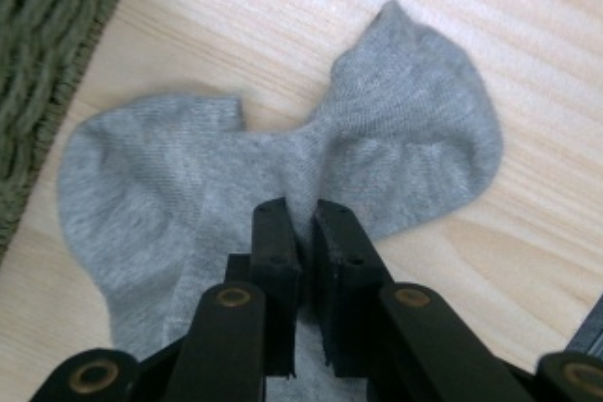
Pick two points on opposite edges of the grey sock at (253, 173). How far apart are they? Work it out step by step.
Real size ≈ 12.5 cm
Endpoints: (78, 257), (472, 69)
Size in pixels = √((472 - 78)² + (257 - 69)²) = 437 px
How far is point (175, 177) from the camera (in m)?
0.116
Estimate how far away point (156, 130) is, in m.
0.114
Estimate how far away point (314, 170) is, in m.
0.101
